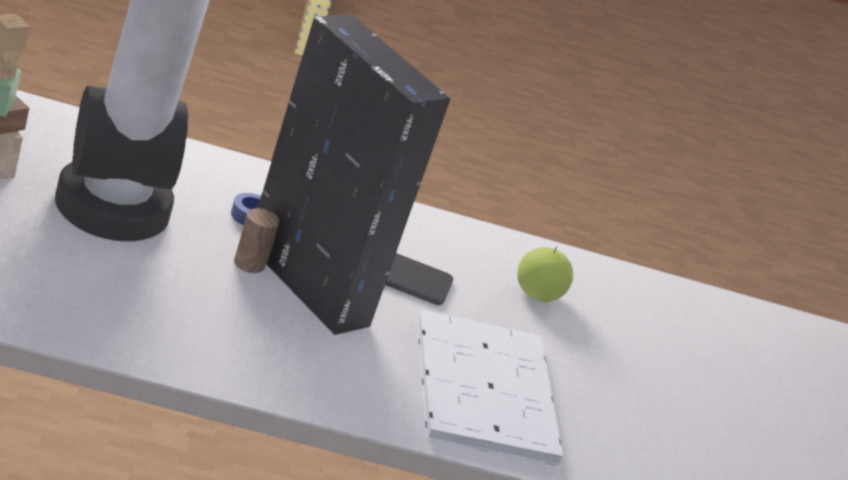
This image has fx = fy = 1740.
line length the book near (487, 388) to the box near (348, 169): 0.29 metres
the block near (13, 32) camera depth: 1.96 metres
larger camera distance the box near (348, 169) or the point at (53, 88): the point at (53, 88)
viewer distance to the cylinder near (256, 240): 2.03 metres
